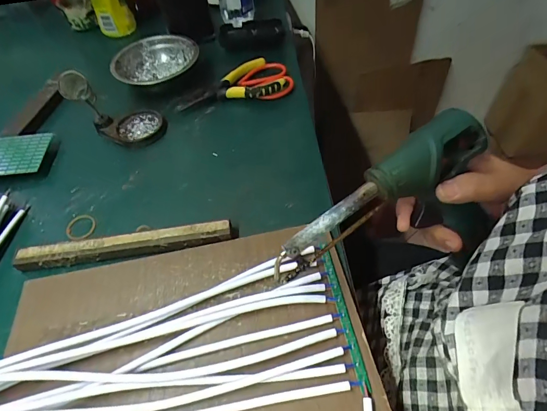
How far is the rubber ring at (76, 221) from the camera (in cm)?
38.1
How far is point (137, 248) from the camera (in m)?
0.337
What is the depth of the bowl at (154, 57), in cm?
51.7
